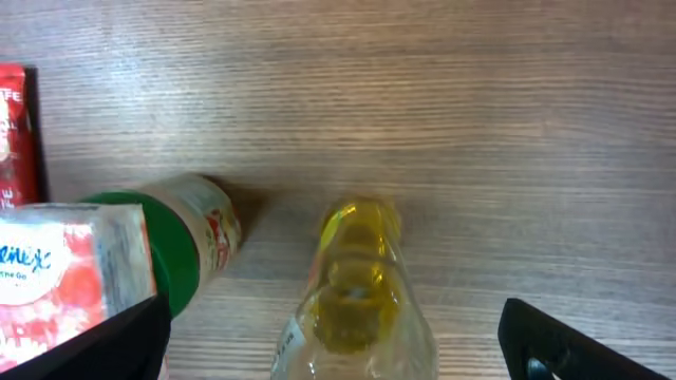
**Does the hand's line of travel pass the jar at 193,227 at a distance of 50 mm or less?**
nope

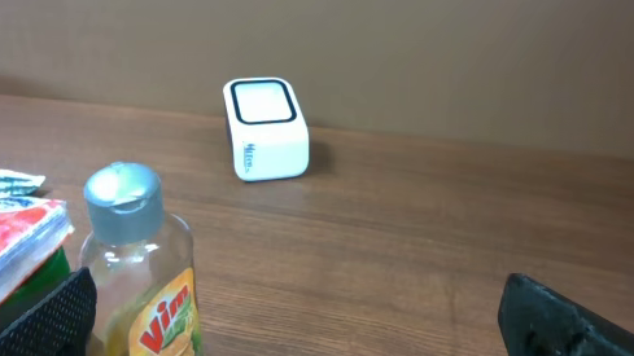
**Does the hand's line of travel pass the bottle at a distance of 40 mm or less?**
nope

